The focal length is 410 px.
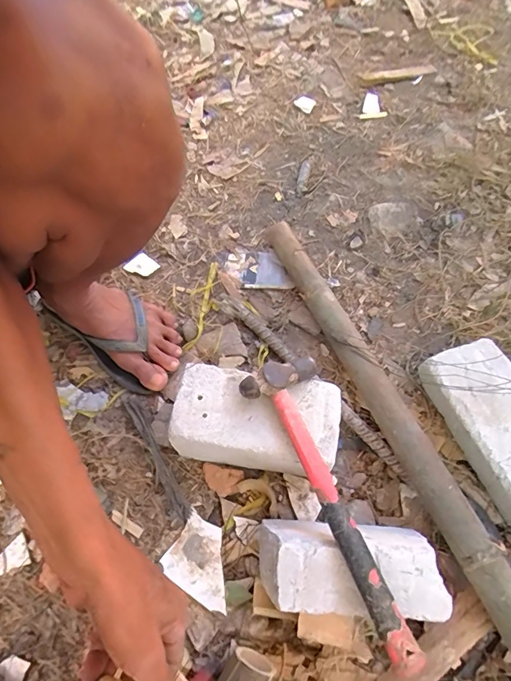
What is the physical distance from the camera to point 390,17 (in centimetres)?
104.8

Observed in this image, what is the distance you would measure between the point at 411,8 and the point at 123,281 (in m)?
1.03

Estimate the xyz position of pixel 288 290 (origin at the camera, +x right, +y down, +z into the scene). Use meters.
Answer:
(0.054, -0.082, 0.673)

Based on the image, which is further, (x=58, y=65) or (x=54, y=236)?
(x=54, y=236)

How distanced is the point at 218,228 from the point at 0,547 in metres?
0.57

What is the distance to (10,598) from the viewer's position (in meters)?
0.49

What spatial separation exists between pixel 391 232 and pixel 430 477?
42.0 centimetres

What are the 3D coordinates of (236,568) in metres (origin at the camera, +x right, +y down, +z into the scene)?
(-0.023, 0.281, 0.504)

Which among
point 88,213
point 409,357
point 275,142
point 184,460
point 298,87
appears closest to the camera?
point 88,213

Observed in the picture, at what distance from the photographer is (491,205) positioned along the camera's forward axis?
723 mm

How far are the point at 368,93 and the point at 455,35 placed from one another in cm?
30.9

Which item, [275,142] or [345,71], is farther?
[345,71]

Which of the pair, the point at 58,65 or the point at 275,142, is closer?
the point at 58,65

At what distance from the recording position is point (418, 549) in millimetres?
422

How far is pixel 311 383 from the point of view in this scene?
0.51m

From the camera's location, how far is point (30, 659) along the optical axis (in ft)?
1.51

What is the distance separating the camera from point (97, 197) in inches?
9.82

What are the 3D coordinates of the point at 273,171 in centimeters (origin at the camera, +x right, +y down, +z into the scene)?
(3.6, -33.2, 80.1)

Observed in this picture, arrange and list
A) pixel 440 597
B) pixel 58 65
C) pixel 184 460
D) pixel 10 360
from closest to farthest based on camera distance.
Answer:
1. pixel 58 65
2. pixel 10 360
3. pixel 440 597
4. pixel 184 460

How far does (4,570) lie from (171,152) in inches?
20.86

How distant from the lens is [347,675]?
0.45 metres

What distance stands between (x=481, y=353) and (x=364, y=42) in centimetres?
93.3

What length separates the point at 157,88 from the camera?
0.23m
